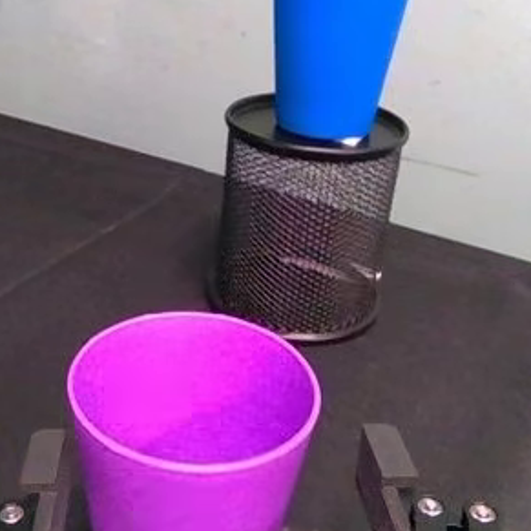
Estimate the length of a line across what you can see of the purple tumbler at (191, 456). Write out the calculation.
Physical size ~ 5.5 cm
Endpoints: (82, 471), (308, 440)
Size in the image = sqrt((308 - 82)**2 + (471 - 440)**2) = 228 px
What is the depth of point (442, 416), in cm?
29.6
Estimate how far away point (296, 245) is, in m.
0.321
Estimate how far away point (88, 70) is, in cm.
94.0
